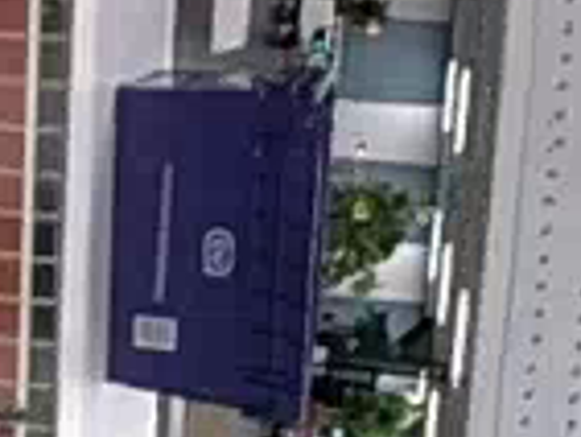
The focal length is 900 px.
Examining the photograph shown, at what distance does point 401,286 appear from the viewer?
10466mm

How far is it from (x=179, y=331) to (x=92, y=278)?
0.17 metres

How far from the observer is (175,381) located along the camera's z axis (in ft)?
4.83

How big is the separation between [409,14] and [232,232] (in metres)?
11.13

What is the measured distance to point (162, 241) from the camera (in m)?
1.42

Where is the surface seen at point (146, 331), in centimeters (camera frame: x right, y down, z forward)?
(-23.6, 18.1, 146.5)

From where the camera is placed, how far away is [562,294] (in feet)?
1.70

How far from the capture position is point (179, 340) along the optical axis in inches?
57.33

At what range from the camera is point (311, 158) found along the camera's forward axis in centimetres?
134.1

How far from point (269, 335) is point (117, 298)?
25.7 centimetres

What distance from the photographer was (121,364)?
148.8 centimetres

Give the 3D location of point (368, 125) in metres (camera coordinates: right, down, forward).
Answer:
(1.022, -1.245, 11.863)

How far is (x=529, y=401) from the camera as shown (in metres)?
0.53

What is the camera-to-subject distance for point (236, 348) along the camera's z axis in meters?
1.44

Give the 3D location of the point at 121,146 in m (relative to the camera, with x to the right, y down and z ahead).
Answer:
(-0.269, -0.115, 1.401)
